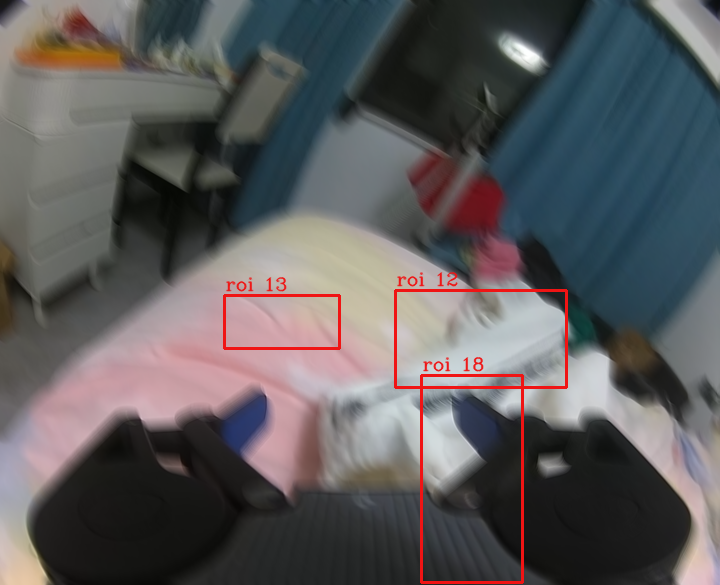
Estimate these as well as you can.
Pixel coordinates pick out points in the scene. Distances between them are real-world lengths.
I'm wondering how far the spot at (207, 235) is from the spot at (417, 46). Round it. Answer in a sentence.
It comes to 1.6 m.

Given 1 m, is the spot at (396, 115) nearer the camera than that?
No.

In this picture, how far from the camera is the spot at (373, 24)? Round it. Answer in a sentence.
I'd estimate 1.4 m.

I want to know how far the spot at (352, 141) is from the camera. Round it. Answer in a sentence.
It's 1.8 m away.

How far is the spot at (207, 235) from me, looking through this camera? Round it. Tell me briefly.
Depth: 1.8 m.

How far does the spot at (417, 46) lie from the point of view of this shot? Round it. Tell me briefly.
Close to 1.6 m.

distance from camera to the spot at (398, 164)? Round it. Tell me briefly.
Roughly 1.8 m from the viewpoint.

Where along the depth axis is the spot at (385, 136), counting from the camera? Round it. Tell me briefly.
Maybe 1.8 m.

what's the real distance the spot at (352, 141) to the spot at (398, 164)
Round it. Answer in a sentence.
That's roughly 0.3 m.

